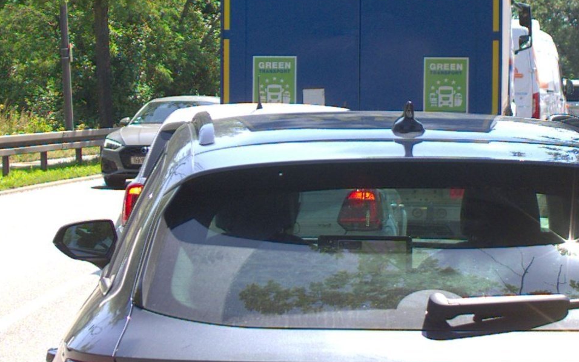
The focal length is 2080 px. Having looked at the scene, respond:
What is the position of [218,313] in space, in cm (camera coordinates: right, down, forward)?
(-14, 26, 413)

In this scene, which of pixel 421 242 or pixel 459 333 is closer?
pixel 459 333

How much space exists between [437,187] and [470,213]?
0.11m

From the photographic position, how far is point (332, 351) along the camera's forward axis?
402 cm

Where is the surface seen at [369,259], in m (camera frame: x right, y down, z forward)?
(0.17, 0.16, 4.35)

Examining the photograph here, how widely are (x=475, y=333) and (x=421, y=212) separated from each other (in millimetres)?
430

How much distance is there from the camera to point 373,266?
4265 millimetres

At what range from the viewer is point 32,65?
2190 inches

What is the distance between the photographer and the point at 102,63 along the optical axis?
49.9 m

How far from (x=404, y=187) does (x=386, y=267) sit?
0.66 feet

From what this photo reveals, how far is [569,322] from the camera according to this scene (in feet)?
13.5

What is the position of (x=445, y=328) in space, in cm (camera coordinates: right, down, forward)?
(30, 28, 402)

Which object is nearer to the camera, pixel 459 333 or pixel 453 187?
pixel 459 333

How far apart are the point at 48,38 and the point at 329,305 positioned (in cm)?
5066

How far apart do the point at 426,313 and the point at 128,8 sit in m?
38.7

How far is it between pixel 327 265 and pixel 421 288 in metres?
0.20

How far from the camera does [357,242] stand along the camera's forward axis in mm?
4291

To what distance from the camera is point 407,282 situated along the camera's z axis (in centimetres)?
422

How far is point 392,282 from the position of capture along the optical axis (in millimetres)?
4216

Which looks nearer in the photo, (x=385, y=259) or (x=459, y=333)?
(x=459, y=333)

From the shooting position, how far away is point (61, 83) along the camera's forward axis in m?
52.4
